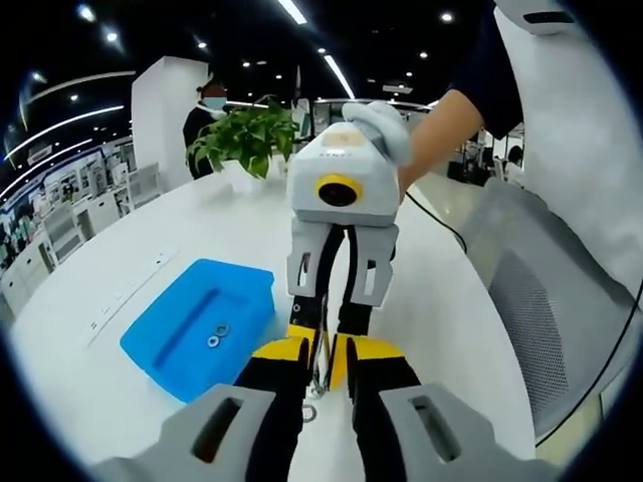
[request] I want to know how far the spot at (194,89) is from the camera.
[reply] ~2188 millimeters.
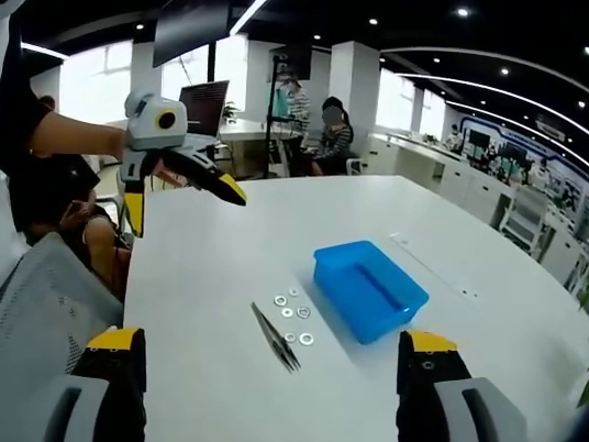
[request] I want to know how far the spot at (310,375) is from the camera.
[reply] ~229 millimeters.
